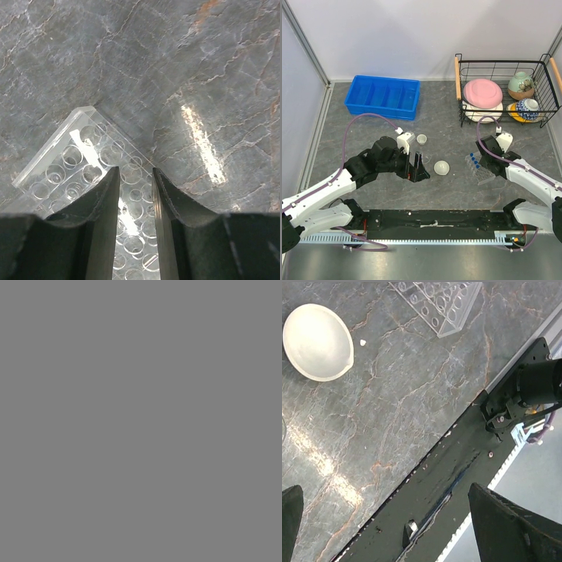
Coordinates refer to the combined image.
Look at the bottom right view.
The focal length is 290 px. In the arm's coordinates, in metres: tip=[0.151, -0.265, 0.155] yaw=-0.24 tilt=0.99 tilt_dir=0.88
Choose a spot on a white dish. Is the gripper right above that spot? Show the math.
White dish: pixel (318, 341)
Where the gripper would land: (299, 472)
Offset right in the picture ≈ 0.014 m
Offset up in the picture ≈ 0.120 m
Picture right, in the arm's axes = (cos(yaw), sin(yaw)) = (cos(-0.24), sin(-0.24)) = (0.971, -0.238)
Picture up, in the arm's axes = (-sin(yaw), cos(yaw)) = (0.238, 0.971)
Move = offset right × picture right + offset up × picture up = 0.014 × (0.971, -0.238) + 0.120 × (0.238, 0.971) = (0.042, 0.113) m
Goal = tip + move = (0.151, -0.265) + (0.042, 0.113) = (0.193, -0.152) m
Distance to move = √(0.042² + 0.113²) = 0.121 m
Lined up (within 0.02 m)? 0.121 ≥ 0.02, so no
